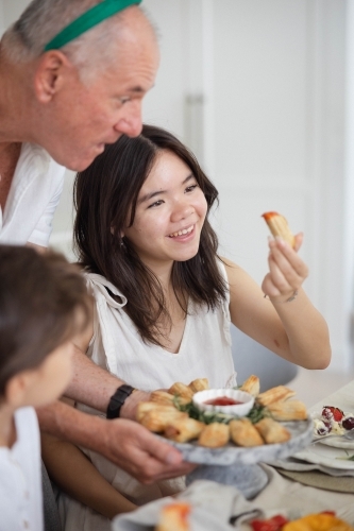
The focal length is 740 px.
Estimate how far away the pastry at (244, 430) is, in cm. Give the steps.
Edge pixels: (230, 438), (262, 438)
Actual span ≈ 5.0 cm
Apparent span = 262 − 230 = 32 px
Depth = focal length × actual span ÷ apparent span = 740 × 5.0 ÷ 32 = 115.6 cm
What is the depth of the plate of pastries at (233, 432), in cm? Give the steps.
Edge pixels: (138, 421), (307, 413)
Actual span ≈ 28.3 cm
Apparent span = √((307 − 138)² + (421 − 413)²) = 169 px
Depth = focal length × actual span ÷ apparent span = 740 × 28.3 ÷ 169 = 123.9 cm
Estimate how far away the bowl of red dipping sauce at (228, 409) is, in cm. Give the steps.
Edge pixels: (192, 400), (253, 403)
Actual span ≈ 10.9 cm
Apparent span = √((253 − 192)² + (403 − 400)²) = 61 px
Depth = focal length × actual span ÷ apparent span = 740 × 10.9 ÷ 61 = 132.2 cm
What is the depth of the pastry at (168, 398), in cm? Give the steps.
Edge pixels: (150, 393), (191, 401)
Actual span ≈ 7.5 cm
Apparent span = √((191 − 150)² + (401 − 393)²) = 42 px
Depth = focal length × actual span ÷ apparent span = 740 × 7.5 ÷ 42 = 132.1 cm
